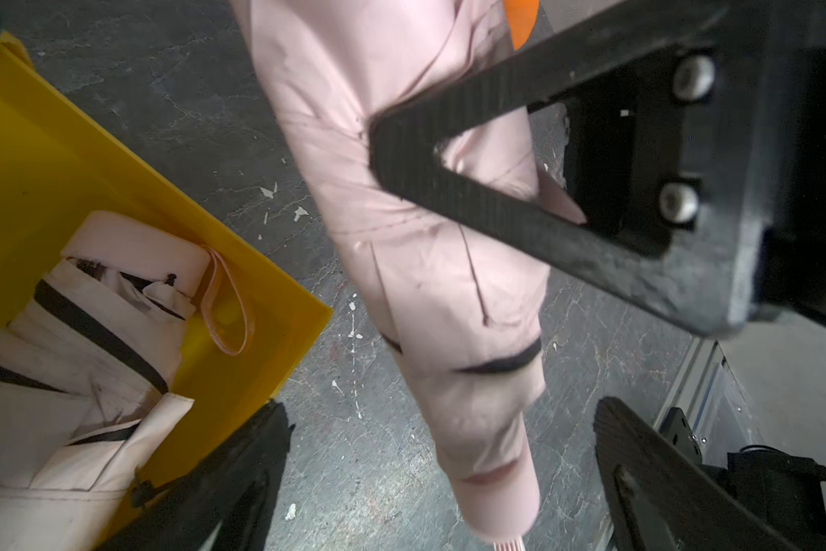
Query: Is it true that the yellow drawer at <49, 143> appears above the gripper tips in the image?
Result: Yes.
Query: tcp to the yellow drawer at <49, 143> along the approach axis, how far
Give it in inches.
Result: About 5 inches.
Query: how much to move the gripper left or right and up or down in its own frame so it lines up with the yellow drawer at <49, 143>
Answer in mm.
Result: Left: 201 millimeters, up: 42 millimeters.
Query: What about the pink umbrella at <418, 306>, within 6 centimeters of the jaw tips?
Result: Yes.
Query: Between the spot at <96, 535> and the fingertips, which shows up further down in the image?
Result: The spot at <96, 535>.
